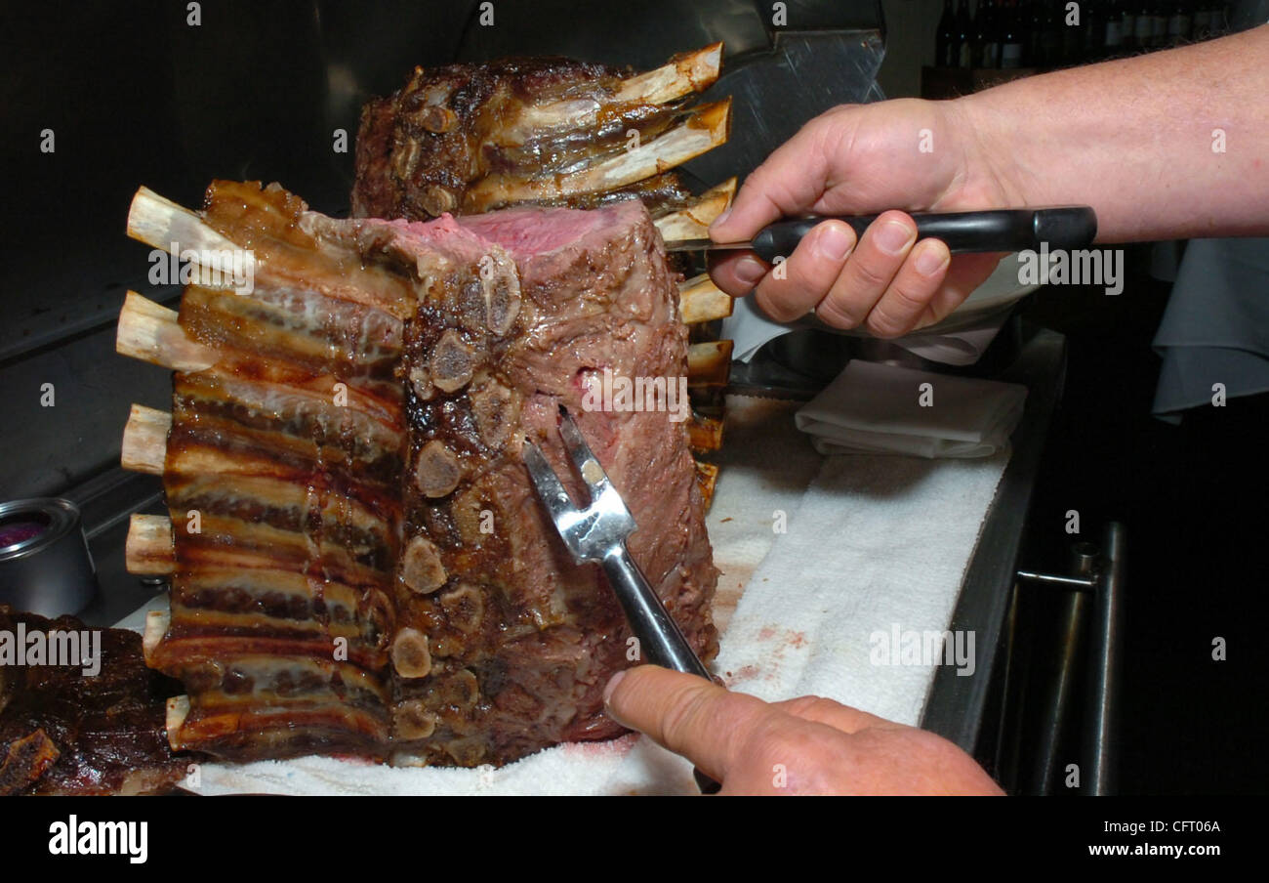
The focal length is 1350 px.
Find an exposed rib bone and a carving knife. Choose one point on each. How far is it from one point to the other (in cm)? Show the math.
Exposed rib bone: pixel (613, 167), depth: about 71.3 cm
Carving knife: pixel (943, 229), depth: about 62.2 cm
Gap across the image: about 16.0 cm
Depth gap = 71.3 - 62.2 = 9.1 cm
Straight-line distance = sqrt(gap across the image^2 + depth gap^2) = sqrt(16.0^2 + 9.1^2) = 18.4 cm
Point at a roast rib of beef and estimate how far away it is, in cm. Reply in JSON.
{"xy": [404, 477], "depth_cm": 56.0}
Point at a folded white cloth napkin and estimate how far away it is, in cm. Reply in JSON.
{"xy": [912, 414], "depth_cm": 77.7}
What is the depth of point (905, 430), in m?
0.759
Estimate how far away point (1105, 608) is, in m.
0.705
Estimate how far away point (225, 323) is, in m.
0.568
